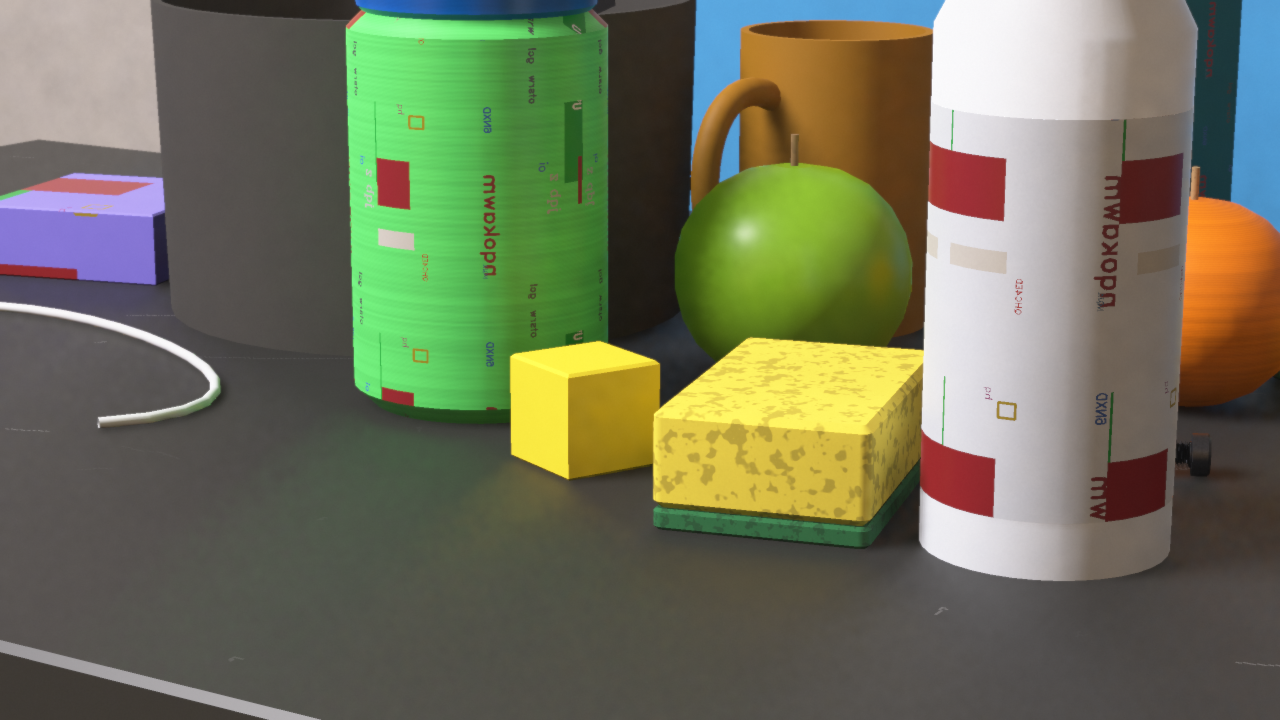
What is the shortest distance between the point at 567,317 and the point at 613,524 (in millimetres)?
116

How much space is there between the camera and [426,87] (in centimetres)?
75.5

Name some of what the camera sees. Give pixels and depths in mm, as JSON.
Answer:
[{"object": "block", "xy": [584, 409], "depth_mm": 719}]

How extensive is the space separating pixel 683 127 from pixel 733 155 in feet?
1.669

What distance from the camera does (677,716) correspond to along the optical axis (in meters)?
0.547

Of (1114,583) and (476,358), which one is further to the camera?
(476,358)

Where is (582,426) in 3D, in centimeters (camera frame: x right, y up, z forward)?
(-1.6, -1.9, 72.0)

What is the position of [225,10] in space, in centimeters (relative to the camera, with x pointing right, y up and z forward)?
(-16.1, 13.6, 98.7)

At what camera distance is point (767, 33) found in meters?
0.923

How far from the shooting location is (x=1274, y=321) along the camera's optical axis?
0.777 metres

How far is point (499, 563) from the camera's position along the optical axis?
649 mm

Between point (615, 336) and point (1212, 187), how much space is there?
244mm

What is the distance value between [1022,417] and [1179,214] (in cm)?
6.4

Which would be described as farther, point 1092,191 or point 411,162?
point 411,162

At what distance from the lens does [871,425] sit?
657 millimetres

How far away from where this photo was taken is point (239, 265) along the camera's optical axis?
0.881 meters

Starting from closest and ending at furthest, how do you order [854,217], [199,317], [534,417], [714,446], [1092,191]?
1. [1092,191]
2. [714,446]
3. [534,417]
4. [854,217]
5. [199,317]

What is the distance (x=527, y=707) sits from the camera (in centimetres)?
55.2
